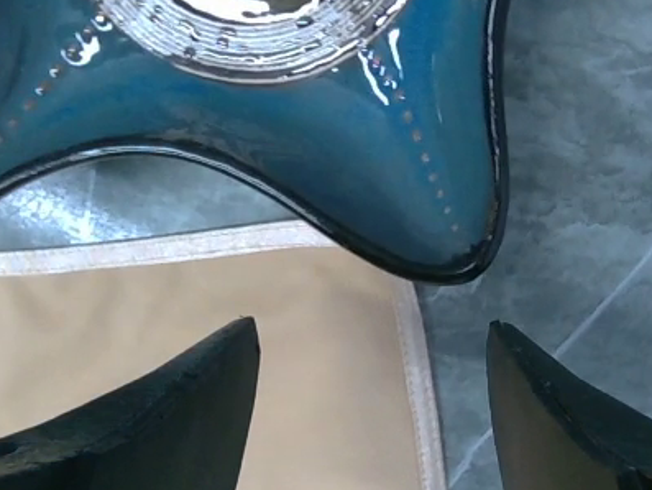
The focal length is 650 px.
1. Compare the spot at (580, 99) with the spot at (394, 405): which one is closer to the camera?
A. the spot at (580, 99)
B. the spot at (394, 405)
A
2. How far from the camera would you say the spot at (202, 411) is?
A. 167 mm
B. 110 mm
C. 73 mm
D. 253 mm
B
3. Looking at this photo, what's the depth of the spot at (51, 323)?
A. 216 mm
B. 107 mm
A
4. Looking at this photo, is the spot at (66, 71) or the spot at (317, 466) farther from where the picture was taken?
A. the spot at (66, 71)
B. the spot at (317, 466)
B
